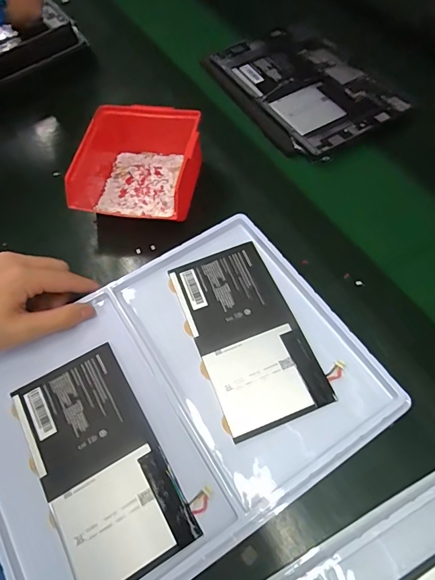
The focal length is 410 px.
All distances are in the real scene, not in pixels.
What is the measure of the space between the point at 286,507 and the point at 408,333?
0.188 m

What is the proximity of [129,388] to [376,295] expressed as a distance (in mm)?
247

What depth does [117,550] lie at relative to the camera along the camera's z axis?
0.968 feet

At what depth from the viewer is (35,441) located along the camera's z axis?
33.2 cm

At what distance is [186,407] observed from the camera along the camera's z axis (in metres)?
0.342

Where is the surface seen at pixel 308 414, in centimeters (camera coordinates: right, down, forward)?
(7.5, 10.2, 33.4)

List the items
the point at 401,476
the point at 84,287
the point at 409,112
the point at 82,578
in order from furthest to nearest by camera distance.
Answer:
the point at 409,112 > the point at 84,287 > the point at 401,476 > the point at 82,578

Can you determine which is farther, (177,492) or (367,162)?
(367,162)

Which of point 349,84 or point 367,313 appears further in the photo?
point 349,84

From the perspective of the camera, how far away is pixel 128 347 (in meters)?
0.368

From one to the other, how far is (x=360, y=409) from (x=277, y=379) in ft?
0.230

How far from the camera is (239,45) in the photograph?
0.603 m

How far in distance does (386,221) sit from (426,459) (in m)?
0.312

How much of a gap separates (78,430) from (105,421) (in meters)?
0.022

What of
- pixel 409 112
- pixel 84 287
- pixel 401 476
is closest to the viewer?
pixel 401 476

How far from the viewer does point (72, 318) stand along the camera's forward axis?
1.199ft

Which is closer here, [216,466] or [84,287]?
[216,466]

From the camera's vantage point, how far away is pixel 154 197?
0.467 meters

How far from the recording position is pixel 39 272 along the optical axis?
35.7 centimetres

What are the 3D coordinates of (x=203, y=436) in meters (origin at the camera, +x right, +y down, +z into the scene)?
(-0.012, 0.119, 0.330)

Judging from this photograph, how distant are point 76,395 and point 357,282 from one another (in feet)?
0.921

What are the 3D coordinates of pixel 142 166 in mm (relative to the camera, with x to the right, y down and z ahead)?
(-91, -151, 496)

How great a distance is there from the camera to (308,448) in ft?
1.063
